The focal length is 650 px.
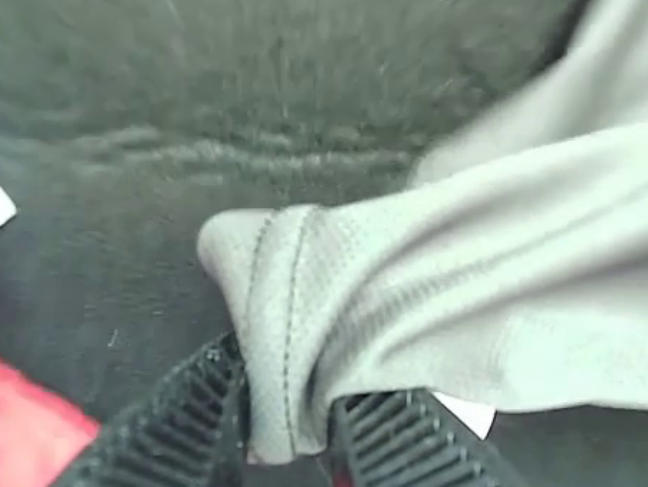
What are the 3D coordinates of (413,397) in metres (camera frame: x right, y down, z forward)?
(0.015, 0.025, 0.106)

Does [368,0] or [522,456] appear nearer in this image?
[368,0]

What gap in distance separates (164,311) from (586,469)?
0.134 m

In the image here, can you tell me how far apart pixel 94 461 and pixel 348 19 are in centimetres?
10.2

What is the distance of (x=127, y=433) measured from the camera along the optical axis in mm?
94

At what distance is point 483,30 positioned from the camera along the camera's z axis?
0.145m

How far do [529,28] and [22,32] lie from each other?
0.111m

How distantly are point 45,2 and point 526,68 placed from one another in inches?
4.18

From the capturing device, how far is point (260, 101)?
149 mm

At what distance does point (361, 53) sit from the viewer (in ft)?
0.479

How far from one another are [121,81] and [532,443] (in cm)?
15.0

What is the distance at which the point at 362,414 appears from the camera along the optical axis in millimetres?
104

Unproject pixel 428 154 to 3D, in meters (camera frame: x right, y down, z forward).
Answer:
(0.025, -0.021, 0.155)

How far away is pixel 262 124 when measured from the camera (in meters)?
0.152

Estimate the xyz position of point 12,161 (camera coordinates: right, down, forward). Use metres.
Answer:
(-0.072, -0.019, 0.154)

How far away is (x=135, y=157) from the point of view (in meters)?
0.154

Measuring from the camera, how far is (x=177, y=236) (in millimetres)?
162

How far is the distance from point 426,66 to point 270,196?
47 mm

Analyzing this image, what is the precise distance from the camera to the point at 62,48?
0.145 metres
